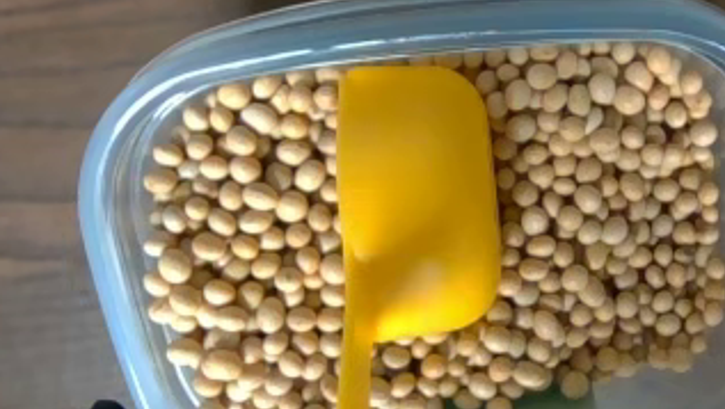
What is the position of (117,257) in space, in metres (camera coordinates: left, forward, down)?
(0.053, 0.175, 0.012)

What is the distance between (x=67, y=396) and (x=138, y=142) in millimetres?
151

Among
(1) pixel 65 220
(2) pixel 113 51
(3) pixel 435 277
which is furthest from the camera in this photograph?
(1) pixel 65 220

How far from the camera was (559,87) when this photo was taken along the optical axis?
0.553 feet

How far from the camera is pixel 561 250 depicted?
0.181 m

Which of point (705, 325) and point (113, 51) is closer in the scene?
point (705, 325)

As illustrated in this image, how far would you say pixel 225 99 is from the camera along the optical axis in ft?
0.557

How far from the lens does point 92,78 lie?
0.786ft

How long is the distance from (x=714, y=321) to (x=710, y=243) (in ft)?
0.067

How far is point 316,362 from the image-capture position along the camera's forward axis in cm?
18.7

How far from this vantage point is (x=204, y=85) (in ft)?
0.530

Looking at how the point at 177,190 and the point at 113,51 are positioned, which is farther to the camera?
the point at 113,51

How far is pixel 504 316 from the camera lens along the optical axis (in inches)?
7.37

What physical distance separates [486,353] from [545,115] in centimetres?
6.3

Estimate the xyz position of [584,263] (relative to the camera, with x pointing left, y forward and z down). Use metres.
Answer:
(-0.056, 0.183, 0.015)

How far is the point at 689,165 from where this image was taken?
175 millimetres

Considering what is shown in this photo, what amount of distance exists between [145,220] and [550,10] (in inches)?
3.98

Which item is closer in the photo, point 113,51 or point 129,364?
point 129,364

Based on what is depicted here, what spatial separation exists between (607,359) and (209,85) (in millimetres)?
119

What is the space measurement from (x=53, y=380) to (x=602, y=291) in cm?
19.8

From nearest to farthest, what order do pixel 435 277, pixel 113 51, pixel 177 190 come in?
pixel 435 277 < pixel 177 190 < pixel 113 51

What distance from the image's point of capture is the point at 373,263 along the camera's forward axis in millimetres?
156

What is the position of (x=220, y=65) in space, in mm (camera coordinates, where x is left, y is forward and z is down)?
(28, 158, -29)
